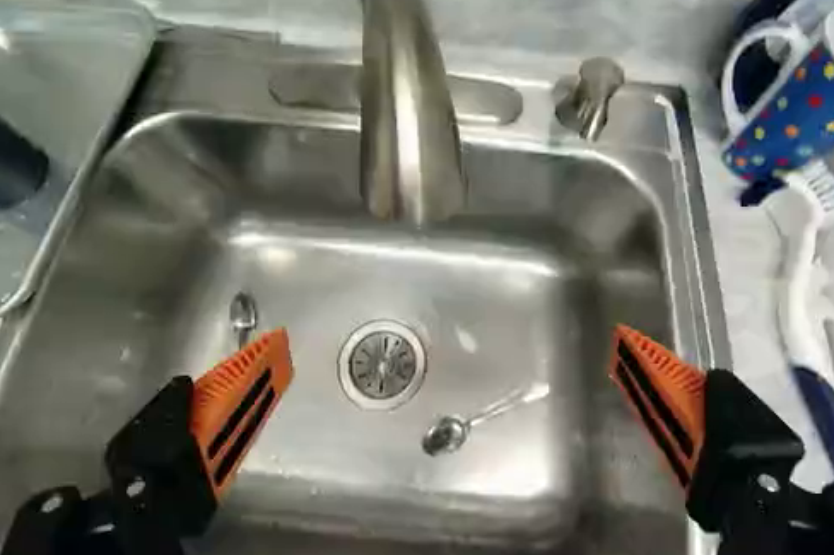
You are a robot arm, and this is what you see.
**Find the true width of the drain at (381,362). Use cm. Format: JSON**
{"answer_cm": 11.1}

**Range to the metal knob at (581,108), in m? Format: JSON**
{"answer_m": 0.408}

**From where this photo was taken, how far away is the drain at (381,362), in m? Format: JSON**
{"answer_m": 0.535}

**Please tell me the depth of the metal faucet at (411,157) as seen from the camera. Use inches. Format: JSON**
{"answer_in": 7.0}

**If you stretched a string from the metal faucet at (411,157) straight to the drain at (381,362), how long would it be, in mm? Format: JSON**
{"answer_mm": 412}

